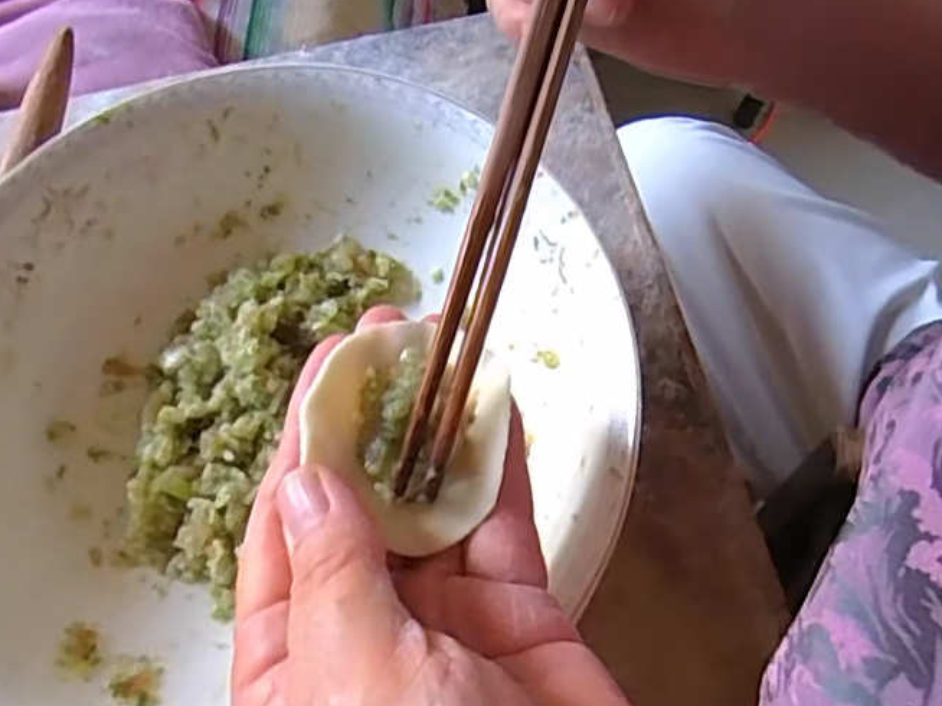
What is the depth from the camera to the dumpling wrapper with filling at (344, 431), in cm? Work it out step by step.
Opposite edges: (407, 319), (407, 558)
Actual span across the view ≈ 5.8 cm
Span in the image = 558 - 319 = 239 px
Focal length ≈ 800 px
Distance from the camera = focal length * actual span / span in the image = 800 * 5.8 / 239 = 19.4 cm
